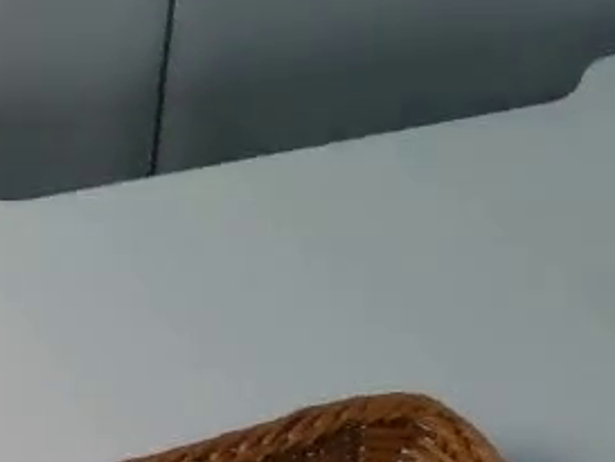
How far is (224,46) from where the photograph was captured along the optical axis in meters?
0.786

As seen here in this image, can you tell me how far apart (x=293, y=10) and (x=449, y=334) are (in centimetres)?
21.3

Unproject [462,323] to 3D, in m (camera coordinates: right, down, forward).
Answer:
(0.077, 0.046, 0.706)

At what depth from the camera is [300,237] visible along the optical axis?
0.731m

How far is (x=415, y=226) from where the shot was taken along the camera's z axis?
0.752 meters

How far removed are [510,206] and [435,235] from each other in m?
0.053

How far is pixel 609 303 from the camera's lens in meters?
0.734

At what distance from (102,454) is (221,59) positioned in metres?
0.272

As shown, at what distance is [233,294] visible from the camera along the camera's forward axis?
0.693 m

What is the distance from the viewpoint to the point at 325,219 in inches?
29.31

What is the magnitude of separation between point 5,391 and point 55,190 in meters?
0.221

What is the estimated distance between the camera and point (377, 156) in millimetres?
789

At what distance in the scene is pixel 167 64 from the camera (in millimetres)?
781

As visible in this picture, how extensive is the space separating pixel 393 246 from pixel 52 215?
180mm

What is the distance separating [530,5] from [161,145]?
0.799 ft

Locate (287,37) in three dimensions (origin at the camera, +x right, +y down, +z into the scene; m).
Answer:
(-0.012, -0.112, 0.800)

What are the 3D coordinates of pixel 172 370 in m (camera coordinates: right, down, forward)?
(-0.064, 0.066, 0.650)

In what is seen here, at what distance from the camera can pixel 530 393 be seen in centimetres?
68.0
